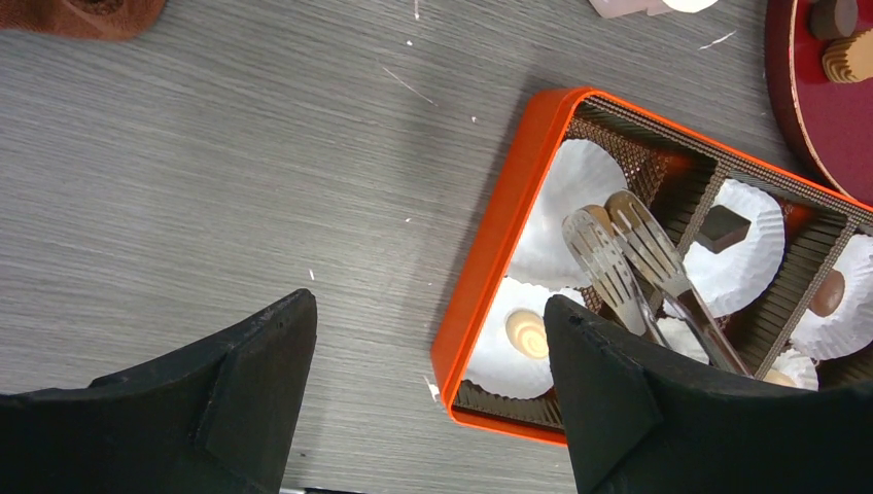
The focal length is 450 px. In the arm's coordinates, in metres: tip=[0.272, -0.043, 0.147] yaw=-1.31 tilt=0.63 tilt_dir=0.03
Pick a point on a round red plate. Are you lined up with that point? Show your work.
Round red plate: pixel (823, 110)
Spot straight below the gripper: (397, 223)
Offset right in the image: about 0.284 m
Offset up in the image: about 0.070 m
Image right, in the arm's axes = (cos(yaw), sin(yaw)) = (cos(-1.31), sin(-1.31)) = (0.258, -0.966)
Image up, in the arm's axes = (-sin(yaw), cos(yaw)) = (0.966, 0.258)
Move = offset right * image right + offset up * image up = 0.284 * (0.258, -0.966) + 0.070 * (0.966, 0.258) = (0.141, -0.256) m
Target = tip + move = (0.272, -0.043) + (0.141, -0.256) = (0.413, -0.299) m
Length of the move = sqrt(0.141^2 + (-0.256)^2) = 0.292 m
Lined up (within 0.02 m)? 0.292 >= 0.02, so no
